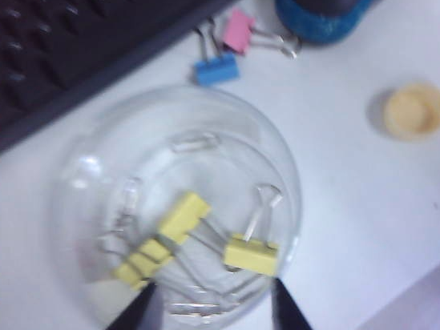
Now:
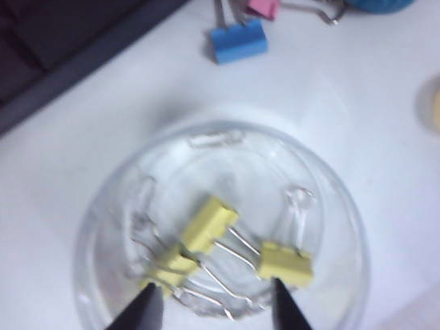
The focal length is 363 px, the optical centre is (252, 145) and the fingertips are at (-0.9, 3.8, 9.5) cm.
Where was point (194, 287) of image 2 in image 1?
[167, 280]
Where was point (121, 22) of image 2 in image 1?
[124, 54]
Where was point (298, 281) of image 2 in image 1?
[266, 269]
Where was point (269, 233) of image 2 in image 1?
[239, 226]
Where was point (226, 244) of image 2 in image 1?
[198, 236]
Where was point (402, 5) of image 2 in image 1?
[342, 33]
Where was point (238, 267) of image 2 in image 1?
[210, 260]
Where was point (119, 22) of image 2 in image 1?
[123, 54]
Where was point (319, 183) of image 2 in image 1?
[285, 181]
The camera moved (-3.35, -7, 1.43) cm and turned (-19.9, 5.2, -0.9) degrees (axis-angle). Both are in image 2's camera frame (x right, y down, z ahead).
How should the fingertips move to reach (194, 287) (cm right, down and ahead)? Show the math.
In image 1: (167, 280)
Lens distortion: small
With the camera's turn undone = (167, 280) rotated by (19.9, -5.2, 0.9) degrees = (137, 148)
Shift in y = 148 − 287 = -139 px
Pixels from centre = 148 − 145 = 3 px
Depth = (focal length × move down − pixels from centre × move ahead) ÷ shift = (363 × (-7) − 3 × 1.43) ÷ (-139) = (-2541 − 4.29) ÷ (-139) = -2545.29 ÷ (-139) = 18.3 cm
Right of the camera = (x − centre x) × depth ÷ focal length = (194 − 252) × 18.3 ÷ 363 = -2.9 cm
Down from the camera = (y − centre y) × depth ÷ focal length = (287 − 145) × 18.3 ÷ 363 = 7.2 cm
From the fingertips = (right, down, depth) − fingertips = (-2.9, 7.2, 18.3) − (-0.9, 3.8, 9.5) = (-2.0, 3.4, 8.8) cm
Between the fingers? no
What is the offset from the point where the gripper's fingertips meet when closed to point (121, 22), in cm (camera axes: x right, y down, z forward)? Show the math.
In image 1: (124, 54)
Lens distortion: small
With the camera's turn undone = (124, 54) rotated by (19.9, -5.2, 0.9) degrees = (62, -110)
Shift in y = -110 − 22 = -132 px
Pixels from centre = -110 − 145 = -255 px
Depth = (focal length × move down − pixels from centre × move ahead) ÷ shift = (363 × (-7) − (-255) × 1.43) ÷ (-132) = (-2541 − (-364.65)) ÷ (-132) = -2176.35 ÷ (-132) = 16.5 cm
Right of the camera = (x − centre x) × depth ÷ focal length = (121 − 252) × 16.5 ÷ 363 = -6.0 cm
Down from the camera = (y − centre y) × depth ÷ focal length = (22 − 145) × 16.5 ÷ 363 = -5.6 cm
From the fingertips = (right, down, depth) − fingertips = (-6.0, -5.6, 16.5) − (-0.9, 3.8, 9.5) = (-5.1, -9.4, 7.0) cm
Between the fingers? no
